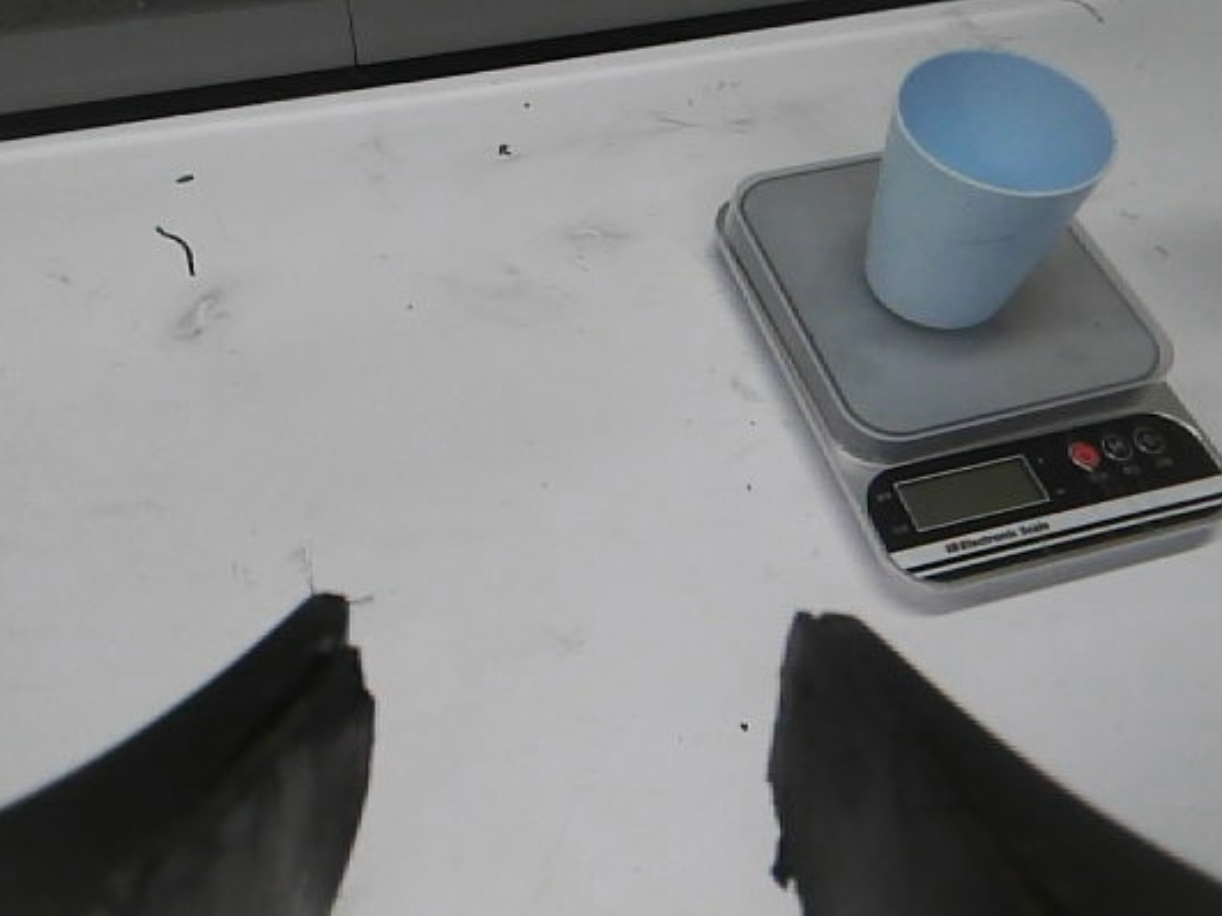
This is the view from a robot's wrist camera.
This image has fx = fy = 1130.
Question: Which half, bottom or top, does the scale @ (1016, 452) occupy after the frame is given a three-quarter turn anticlockwise?
Answer: Bottom.

Question: Which half of the frame is the worse place to drop a tool that must not touch the cup @ (999, 141), left or right?
Answer: Right.

Question: Is the claim 'the scale @ (1016, 452) is not on the right side of the photo' correct?
Answer: No.

